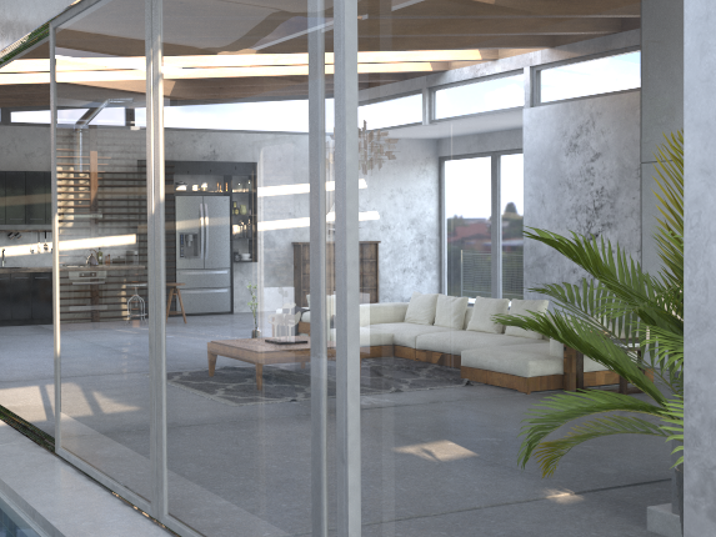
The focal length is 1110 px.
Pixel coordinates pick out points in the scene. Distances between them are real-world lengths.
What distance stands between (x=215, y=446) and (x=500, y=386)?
189cm

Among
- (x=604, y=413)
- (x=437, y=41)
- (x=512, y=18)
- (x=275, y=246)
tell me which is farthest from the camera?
(x=275, y=246)

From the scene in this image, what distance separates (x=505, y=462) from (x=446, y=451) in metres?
0.28

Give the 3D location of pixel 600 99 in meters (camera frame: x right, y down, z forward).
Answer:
(0.60, -0.42, 2.80)

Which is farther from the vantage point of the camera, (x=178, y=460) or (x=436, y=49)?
(x=178, y=460)

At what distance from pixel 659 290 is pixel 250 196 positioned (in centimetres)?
206

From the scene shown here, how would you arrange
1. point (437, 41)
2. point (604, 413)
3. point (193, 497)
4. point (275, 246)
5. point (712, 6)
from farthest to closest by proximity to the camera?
point (193, 497) → point (275, 246) → point (437, 41) → point (604, 413) → point (712, 6)

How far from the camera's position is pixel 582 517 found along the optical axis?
9.52 feet

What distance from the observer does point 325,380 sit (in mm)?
3870

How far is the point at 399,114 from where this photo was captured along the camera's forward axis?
3.58m

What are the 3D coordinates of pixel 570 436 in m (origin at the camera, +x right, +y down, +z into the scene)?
(0.55, 0.43, 2.93)

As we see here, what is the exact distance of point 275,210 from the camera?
13.7 ft

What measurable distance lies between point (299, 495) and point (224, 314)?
2.97 feet

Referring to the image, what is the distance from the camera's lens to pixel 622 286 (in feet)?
9.05

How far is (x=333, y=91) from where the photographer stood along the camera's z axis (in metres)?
3.77

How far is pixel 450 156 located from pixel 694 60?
1.03m

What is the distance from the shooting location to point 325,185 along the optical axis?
12.6 feet

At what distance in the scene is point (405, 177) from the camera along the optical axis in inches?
140

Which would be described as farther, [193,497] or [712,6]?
[193,497]

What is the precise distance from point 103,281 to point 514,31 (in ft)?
11.6

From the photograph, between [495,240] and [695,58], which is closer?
[695,58]

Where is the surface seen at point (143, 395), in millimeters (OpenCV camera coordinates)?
(-1076, 636, 5489)

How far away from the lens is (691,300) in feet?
8.05
